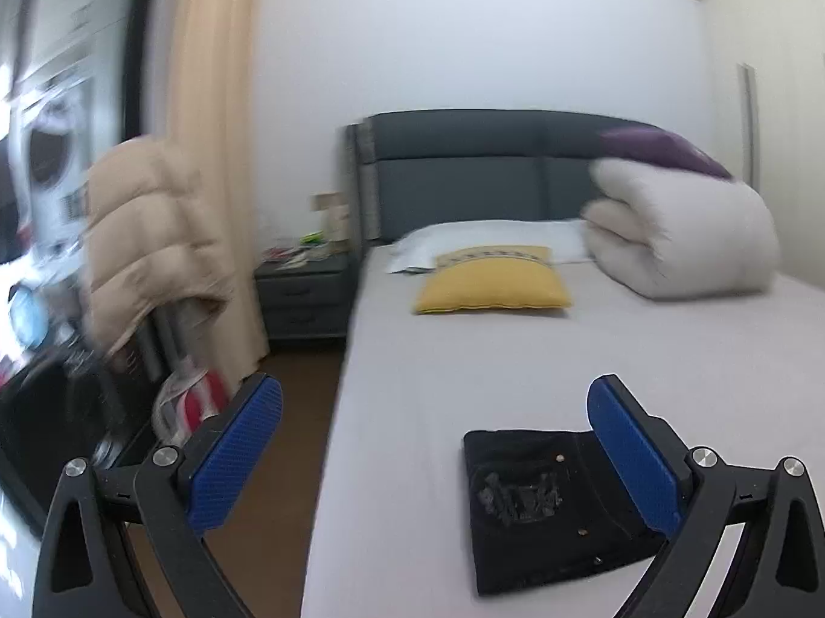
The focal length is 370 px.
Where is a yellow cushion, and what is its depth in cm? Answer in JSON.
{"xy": [473, 277], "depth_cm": 101.2}
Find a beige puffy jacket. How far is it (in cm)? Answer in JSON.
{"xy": [154, 245], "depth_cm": 76.5}
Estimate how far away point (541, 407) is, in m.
0.611
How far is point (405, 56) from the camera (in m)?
1.731
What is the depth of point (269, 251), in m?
1.811
